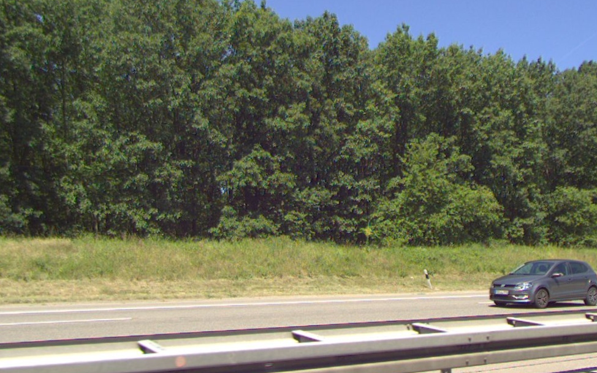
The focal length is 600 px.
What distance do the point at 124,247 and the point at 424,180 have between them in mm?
25731

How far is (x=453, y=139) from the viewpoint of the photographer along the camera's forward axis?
51.3 m

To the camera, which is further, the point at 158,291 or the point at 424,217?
the point at 424,217

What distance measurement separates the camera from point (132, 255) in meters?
25.5

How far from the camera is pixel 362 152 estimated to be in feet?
152

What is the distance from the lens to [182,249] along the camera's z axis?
27155 mm

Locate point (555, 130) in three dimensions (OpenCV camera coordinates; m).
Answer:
(27.63, -5.69, 66.13)

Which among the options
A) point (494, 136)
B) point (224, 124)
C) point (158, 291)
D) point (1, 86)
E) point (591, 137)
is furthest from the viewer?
point (591, 137)

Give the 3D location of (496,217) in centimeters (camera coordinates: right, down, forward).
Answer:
(1673, 259, 5128)

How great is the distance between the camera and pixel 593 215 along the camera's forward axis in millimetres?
57319

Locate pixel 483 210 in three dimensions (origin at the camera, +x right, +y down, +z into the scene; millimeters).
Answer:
(15359, 2022, 50321)

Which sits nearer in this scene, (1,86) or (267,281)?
(267,281)

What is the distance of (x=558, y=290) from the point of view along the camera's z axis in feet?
61.6

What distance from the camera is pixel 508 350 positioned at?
5430mm

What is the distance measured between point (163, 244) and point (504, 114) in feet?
119

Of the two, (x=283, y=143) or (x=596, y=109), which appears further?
(x=596, y=109)

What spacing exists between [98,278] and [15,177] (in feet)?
48.3

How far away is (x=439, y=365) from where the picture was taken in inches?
199

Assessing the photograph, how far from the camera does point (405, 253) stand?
110 feet

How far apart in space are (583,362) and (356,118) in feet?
134

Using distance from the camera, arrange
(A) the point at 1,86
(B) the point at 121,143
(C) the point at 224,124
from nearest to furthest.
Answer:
(A) the point at 1,86
(B) the point at 121,143
(C) the point at 224,124

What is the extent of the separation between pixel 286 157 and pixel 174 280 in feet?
58.3

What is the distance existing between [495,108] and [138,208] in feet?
109
